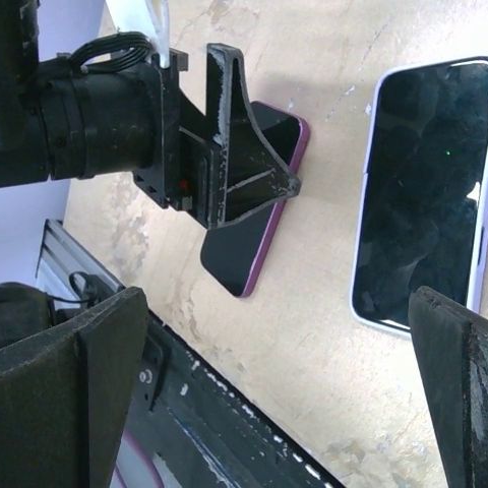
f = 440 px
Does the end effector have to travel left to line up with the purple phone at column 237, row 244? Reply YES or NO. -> YES.
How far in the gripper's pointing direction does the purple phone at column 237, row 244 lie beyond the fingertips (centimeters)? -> 14.4
